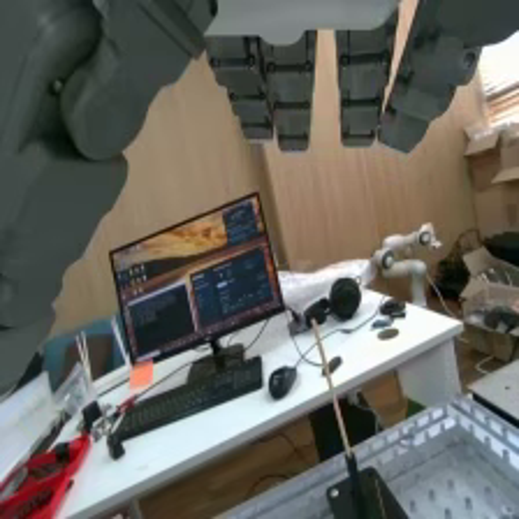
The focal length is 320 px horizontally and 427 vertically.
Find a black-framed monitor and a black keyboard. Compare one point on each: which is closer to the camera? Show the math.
Black-framed monitor: pixel (209, 276), depth ≈ 104.8 cm
Black keyboard: pixel (181, 401), depth ≈ 89.2 cm
Comparison: 89.2 < 104.8
Closer to the camera: black keyboard
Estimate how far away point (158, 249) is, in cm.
105.4
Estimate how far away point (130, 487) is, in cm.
66.2
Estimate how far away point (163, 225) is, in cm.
261.2
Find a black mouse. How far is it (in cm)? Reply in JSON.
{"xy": [281, 381], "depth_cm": 77.7}
